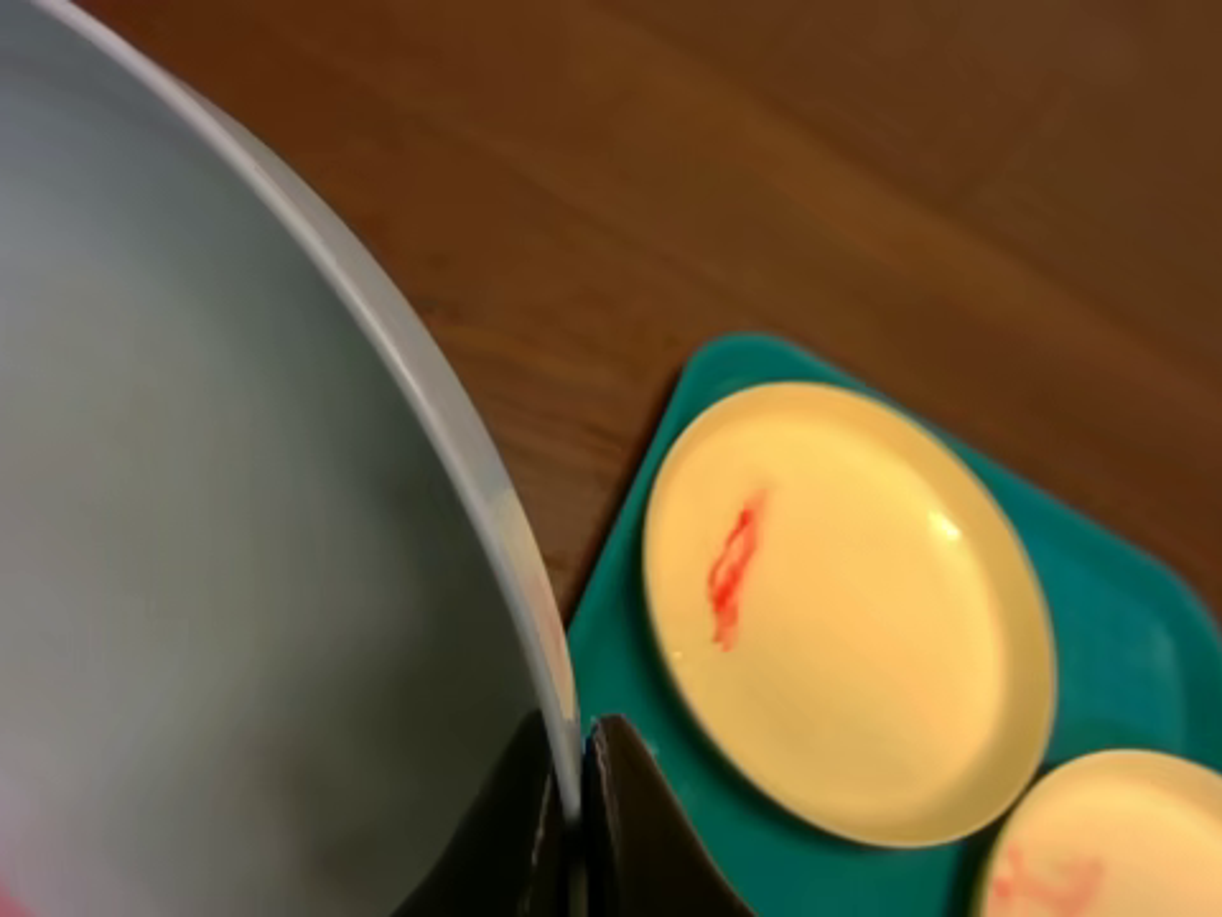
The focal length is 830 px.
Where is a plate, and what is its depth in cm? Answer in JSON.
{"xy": [849, 615], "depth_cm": 34.1}
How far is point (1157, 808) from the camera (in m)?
0.336
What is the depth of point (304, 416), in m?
0.105
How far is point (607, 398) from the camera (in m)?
0.355
